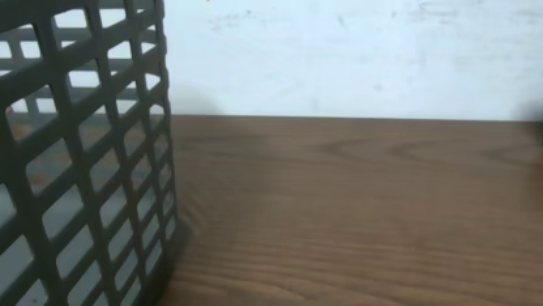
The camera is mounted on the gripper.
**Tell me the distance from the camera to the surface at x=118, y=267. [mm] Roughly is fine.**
238

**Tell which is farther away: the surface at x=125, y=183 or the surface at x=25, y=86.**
surface at x=125, y=183

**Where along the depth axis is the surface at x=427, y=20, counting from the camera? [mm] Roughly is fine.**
541

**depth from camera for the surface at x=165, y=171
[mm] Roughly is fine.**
305

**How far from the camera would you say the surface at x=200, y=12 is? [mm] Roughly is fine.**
588

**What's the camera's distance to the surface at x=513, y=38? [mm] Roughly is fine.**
533

